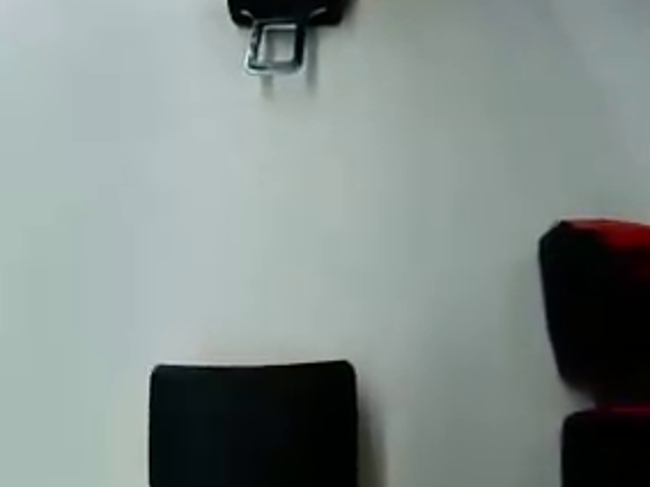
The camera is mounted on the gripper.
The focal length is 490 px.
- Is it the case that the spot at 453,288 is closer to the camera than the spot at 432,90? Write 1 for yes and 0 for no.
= 1
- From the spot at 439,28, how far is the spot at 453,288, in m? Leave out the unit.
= 0.122
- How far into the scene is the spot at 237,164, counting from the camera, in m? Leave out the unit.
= 0.171
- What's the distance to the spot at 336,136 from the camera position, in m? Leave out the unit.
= 0.174
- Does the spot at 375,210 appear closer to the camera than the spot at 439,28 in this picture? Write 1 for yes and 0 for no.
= 1
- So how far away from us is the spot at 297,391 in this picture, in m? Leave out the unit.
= 0.106
